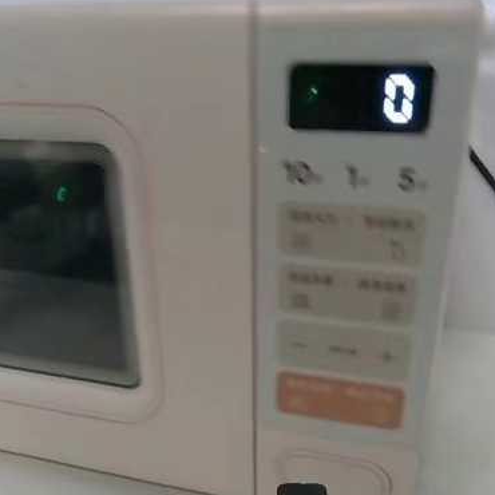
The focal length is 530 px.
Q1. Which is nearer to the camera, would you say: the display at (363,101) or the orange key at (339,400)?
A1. the display

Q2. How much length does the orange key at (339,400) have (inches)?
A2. about 2.3 in

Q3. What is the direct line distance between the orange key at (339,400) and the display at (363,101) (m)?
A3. about 0.128 m

